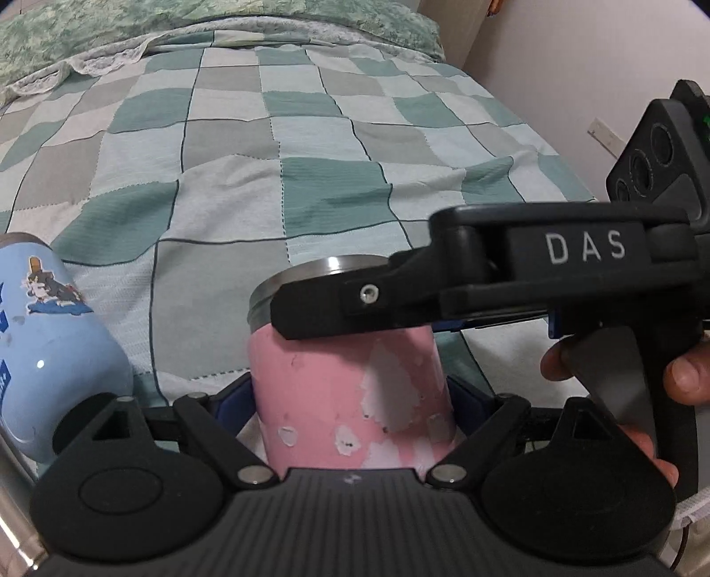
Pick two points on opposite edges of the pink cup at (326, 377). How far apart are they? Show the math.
Physical span ≈ 6.9 cm
Edges: (254, 394), (438, 352)
Span in the image = sqrt((438 - 254)^2 + (394 - 352)^2) = 189 px
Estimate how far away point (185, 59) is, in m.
0.397
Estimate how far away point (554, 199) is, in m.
0.383
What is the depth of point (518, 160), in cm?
40.0
